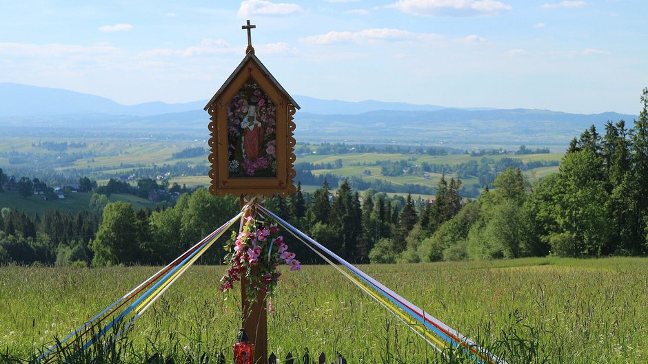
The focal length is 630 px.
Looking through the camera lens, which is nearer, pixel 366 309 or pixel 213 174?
pixel 213 174

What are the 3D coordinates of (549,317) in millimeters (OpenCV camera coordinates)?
(2982, 1794, 8281)

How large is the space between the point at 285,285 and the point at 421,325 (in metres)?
5.08

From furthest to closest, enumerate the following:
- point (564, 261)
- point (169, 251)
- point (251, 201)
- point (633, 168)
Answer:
point (169, 251)
point (633, 168)
point (564, 261)
point (251, 201)

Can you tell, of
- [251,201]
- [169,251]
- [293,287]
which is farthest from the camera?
[169,251]

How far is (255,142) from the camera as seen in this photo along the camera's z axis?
6.62 m

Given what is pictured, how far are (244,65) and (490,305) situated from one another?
544 cm

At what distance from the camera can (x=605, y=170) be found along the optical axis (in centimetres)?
5359

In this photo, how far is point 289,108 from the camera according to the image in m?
6.66

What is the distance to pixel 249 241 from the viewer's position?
635 cm

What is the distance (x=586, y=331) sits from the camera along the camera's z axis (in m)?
7.01

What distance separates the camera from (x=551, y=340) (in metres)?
6.73

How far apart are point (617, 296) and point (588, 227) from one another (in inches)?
1735

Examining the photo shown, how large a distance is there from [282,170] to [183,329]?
112 inches

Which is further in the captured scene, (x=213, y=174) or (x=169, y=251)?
(x=169, y=251)

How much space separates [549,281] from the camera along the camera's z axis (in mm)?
12422

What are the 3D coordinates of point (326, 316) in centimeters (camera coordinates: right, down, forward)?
(3, 184, 856)

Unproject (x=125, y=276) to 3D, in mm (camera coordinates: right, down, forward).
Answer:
(-4441, 2109, 14000)

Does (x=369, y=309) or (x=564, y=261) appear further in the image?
(x=564, y=261)

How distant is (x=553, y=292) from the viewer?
1070 centimetres

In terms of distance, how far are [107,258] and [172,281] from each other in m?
62.0

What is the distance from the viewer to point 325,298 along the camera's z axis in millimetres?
10156

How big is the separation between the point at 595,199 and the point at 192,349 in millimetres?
50709
